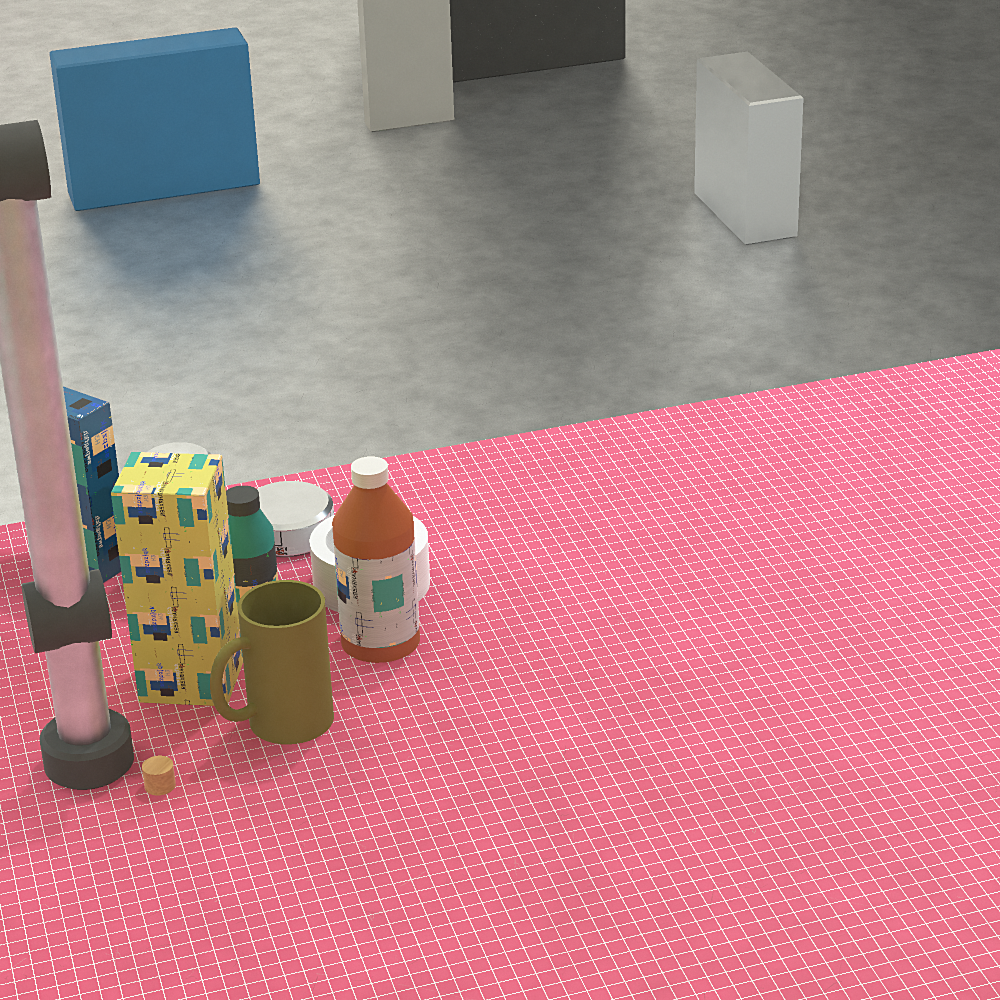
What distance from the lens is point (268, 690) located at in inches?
71.26

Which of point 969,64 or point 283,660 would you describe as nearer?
point 283,660

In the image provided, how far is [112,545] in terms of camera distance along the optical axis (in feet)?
6.70

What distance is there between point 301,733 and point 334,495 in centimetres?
38.6

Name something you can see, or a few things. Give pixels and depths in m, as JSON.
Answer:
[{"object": "can", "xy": [294, 514], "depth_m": 2.071}, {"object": "bottle", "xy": [375, 568], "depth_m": 1.880}]

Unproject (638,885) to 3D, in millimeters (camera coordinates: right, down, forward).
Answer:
(101, 281, 1676)

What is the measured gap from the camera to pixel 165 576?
182.0 cm

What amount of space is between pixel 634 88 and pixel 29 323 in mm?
3311

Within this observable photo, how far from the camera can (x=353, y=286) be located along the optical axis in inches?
157.07

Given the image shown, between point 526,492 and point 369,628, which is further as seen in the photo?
point 526,492

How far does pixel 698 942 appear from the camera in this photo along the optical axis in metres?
1.62

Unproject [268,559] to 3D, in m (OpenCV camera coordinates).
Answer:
(-0.197, 0.051, 1.954)

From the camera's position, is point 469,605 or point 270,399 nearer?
point 469,605

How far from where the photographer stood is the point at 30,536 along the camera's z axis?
169.3 centimetres

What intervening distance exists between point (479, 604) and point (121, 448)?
1628 millimetres

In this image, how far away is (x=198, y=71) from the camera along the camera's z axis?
423.6cm

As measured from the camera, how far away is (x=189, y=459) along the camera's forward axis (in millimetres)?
1825

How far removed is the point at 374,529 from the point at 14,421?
13.50 inches
